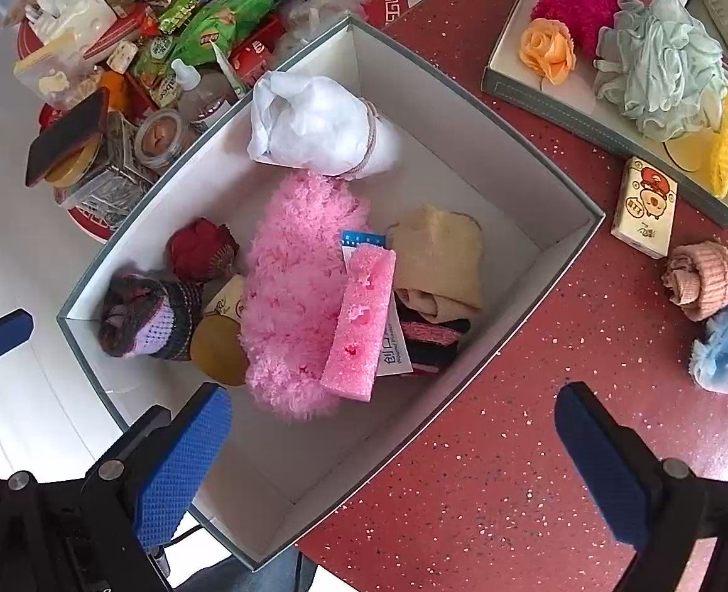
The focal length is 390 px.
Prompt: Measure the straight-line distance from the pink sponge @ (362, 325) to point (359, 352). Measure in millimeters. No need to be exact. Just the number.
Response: 12

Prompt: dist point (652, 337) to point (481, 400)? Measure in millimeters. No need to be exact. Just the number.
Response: 161

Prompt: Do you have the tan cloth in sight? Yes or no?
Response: yes

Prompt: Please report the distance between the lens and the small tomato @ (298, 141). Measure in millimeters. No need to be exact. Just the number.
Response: can't see any small tomato

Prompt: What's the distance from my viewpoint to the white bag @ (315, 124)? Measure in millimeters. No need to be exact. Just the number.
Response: 201

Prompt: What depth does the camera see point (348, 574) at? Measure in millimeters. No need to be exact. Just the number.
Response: 267

